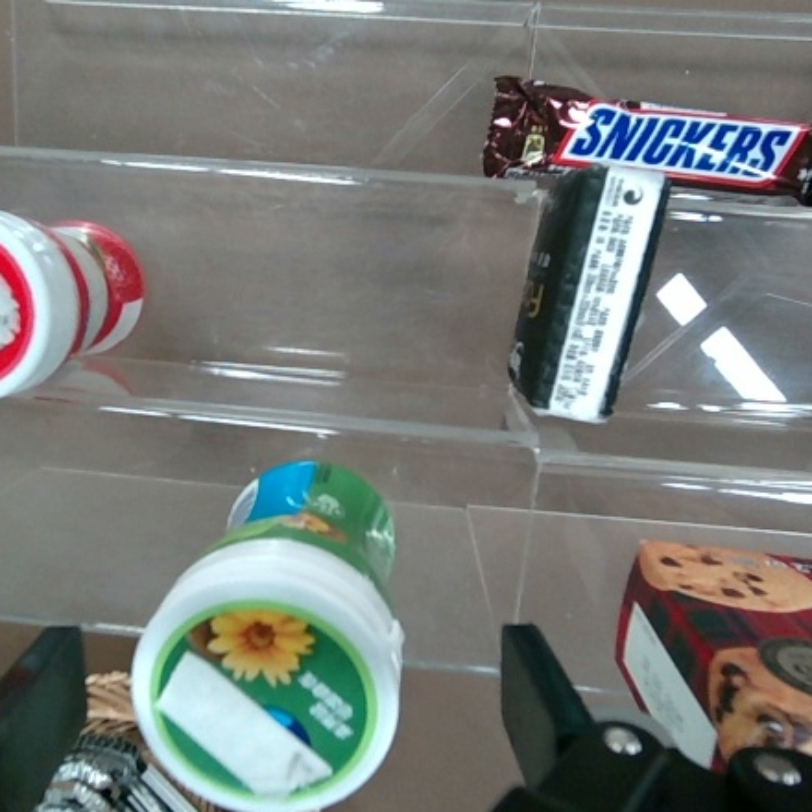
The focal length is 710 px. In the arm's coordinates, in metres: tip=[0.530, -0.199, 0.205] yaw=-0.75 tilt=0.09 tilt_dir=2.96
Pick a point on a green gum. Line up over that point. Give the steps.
Green gum: pixel (275, 694)
Going straight down, the gripper lands at: (296, 634)
Gap right in the image ≈ -0.002 m
Gap up in the image ≈ -0.004 m
Image right, in the arm's axes = (cos(yaw), sin(yaw)) = (cos(-0.75), sin(-0.75)) = (0.732, -0.682)
Image up, in the arm's axes = (-sin(yaw), cos(yaw)) = (0.682, 0.732)
Move = gap right × image right + gap up × image up = -0.002 × (0.732, -0.682) + (-0.004) × (0.682, 0.732) = (-0.004, -0.002) m
Goal = tip + move = (0.530, -0.199) + (-0.004, -0.002) = (0.526, -0.201) m
Distance to move = √((-0.004)² + (-0.002)²) = 0.004 m
Already lined up (within 0.02 m)? 0.004 < 0.02, so yes
